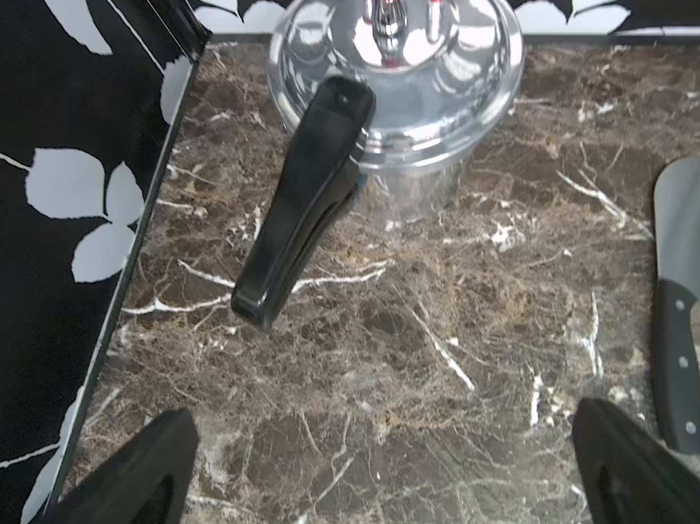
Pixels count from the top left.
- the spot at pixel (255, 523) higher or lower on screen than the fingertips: lower
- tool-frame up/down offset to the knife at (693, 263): down by 4.7 inches
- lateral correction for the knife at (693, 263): right
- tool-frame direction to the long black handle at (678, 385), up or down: down
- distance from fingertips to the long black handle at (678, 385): 13.6 inches
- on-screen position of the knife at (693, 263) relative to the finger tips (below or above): above
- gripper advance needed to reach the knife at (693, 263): 9.6 inches
